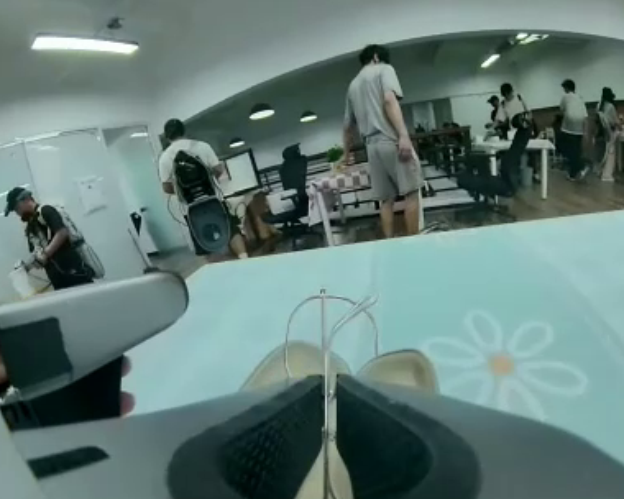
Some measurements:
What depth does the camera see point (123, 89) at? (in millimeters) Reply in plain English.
Point (123, 89) sits 2948 mm from the camera.

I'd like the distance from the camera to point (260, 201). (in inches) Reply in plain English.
Looking through the camera, point (260, 201) is about 115.5 in away.

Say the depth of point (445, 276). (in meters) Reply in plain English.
The estimated depth of point (445, 276) from the camera is 0.328 m.

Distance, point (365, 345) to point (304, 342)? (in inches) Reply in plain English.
The vector from point (365, 345) to point (304, 342) has a length of 2.8 in.

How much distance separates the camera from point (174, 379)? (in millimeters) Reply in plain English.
The range from the camera to point (174, 379) is 282 mm.

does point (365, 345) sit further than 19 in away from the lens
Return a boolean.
false

